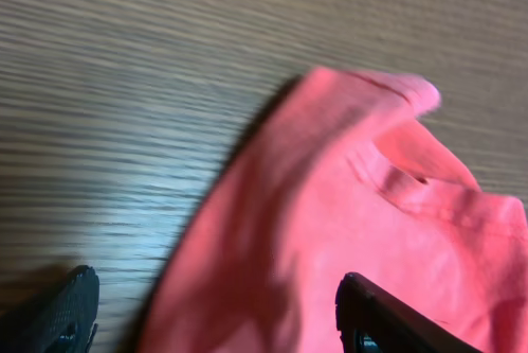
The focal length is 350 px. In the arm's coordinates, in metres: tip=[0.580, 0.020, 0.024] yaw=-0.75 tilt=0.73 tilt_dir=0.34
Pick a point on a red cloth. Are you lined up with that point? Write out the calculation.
Red cloth: at (344, 195)
Going straight down, the gripper lands at: (192, 274)
Offset right in the picture ≈ 0.059 m
Offset up in the picture ≈ 0.028 m
Picture right, in the arm's axes = (cos(yaw), sin(yaw)) = (cos(-0.75), sin(-0.75)) = (0.732, -0.682)
Picture up, in the arm's axes = (-sin(yaw), cos(yaw)) = (0.682, 0.732)
Move = offset right × picture right + offset up × picture up = 0.059 × (0.732, -0.682) + 0.028 × (0.682, 0.732) = (0.062, -0.020) m
New position = tip + move = (0.580, 0.020) + (0.062, -0.020) = (0.642, 0.000) m
Distance to move = √(0.062² + (-0.020)²) = 0.065 m
Lined up (within 0.02 m)? 0.065 ≥ 0.02, so no
